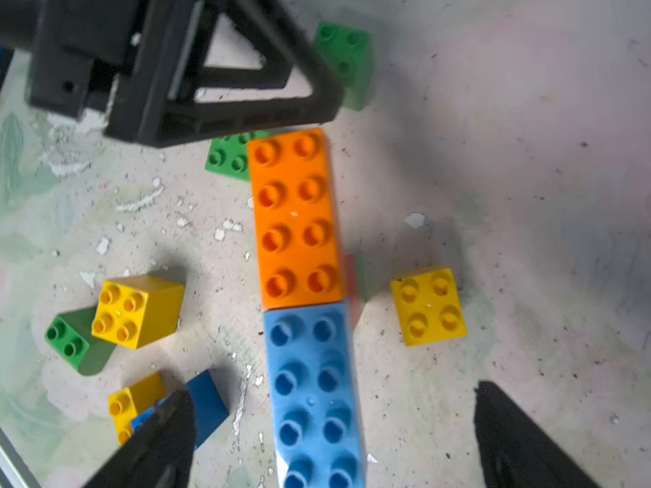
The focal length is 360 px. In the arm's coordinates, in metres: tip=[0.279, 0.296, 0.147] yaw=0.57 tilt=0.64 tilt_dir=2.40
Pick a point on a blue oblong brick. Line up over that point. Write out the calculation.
Blue oblong brick: pixel (315, 401)
Spot straight below the gripper: (347, 361)
Error right in the picture ≈ -0.011 m
Error up in the picture ≈ -0.013 m
Picture right, in the arm's axes = (cos(yaw), sin(yaw)) = (cos(0.57), sin(0.57)) = (0.842, 0.540)
Picture up, in the arm's axes = (-sin(yaw), cos(yaw)) = (-0.540, 0.842)
Move = error right · picture right + error up · picture up = -0.011 · (0.842, 0.540) + (-0.013) · (-0.540, 0.842) = (-0.002, -0.017) m
New position = tip + move = (0.279, 0.296) + (-0.002, -0.017) = (0.277, 0.279) m
Length of the move = √((-0.002)² + (-0.017)²) = 0.017 m
Already lined up (within 0.02 m)? 0.017 < 0.02, so yes
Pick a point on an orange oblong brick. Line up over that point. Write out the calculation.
Orange oblong brick: pixel (297, 219)
Spot straight below the gripper: (347, 361)
Error right in the picture ≈ -0.019 m
Error up in the picture ≈ 0.049 m
Picture right, in the arm's axes = (cos(yaw), sin(yaw)) = (cos(0.57), sin(0.57)) = (0.842, 0.540)
Picture up, in the arm's axes = (-sin(yaw), cos(yaw)) = (-0.540, 0.842)
Move = error right · picture right + error up · picture up = -0.019 · (0.842, 0.540) + 0.049 · (-0.540, 0.842) = (-0.042, 0.031) m
New position = tip + move = (0.279, 0.296) + (-0.042, 0.031) = (0.237, 0.327) m
Length of the move = √((-0.042)² + 0.031²) = 0.052 m
Already lined up (within 0.02 m)? 0.052 ≥ 0.02, so no
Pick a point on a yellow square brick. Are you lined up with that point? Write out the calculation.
Yellow square brick: pixel (429, 307)
Spot straight below the gripper: (347, 361)
Error right in the picture ≈ 0.035 m
Error up in the picture ≈ 0.012 m
Picture right, in the arm's axes = (cos(yaw), sin(yaw)) = (cos(0.57), sin(0.57)) = (0.842, 0.540)
Picture up, in the arm's axes = (-sin(yaw), cos(yaw)) = (-0.540, 0.842)
Move = error right · picture right + error up · picture up = 0.035 · (0.842, 0.540) + 0.012 · (-0.540, 0.842) = (0.023, 0.029) m
New position = tip + move = (0.279, 0.296) + (0.023, 0.029) = (0.302, 0.325) m
Length of the move = √(0.023² + 0.029²) = 0.037 m
Lined up (within 0.02 m)? 0.037 ≥ 0.02, so no
